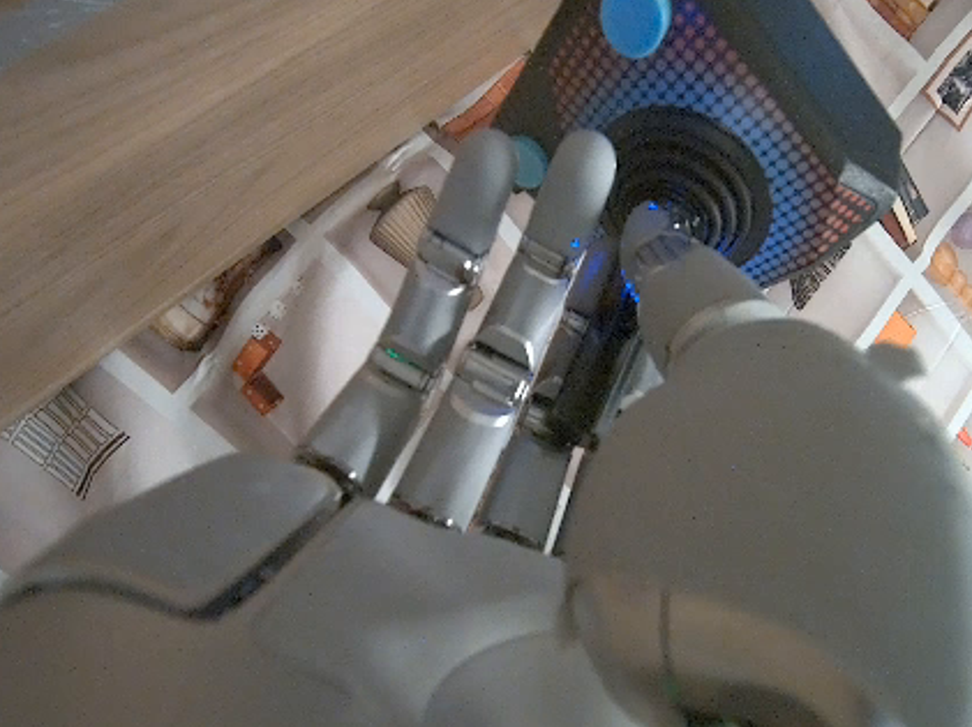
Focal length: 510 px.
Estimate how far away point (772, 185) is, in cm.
12.2
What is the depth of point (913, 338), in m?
0.649
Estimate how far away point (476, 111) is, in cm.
55.0
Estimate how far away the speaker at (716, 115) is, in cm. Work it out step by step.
Physical span ≈ 8.9 cm
Edge pixels: (551, 24), (882, 207)
Apparent span = √((882 - 551)² + (207 - 24)²) = 378 px
Distance = focal length · physical span / apparent span = 510 · 8.9 / 378 = 12.0 cm
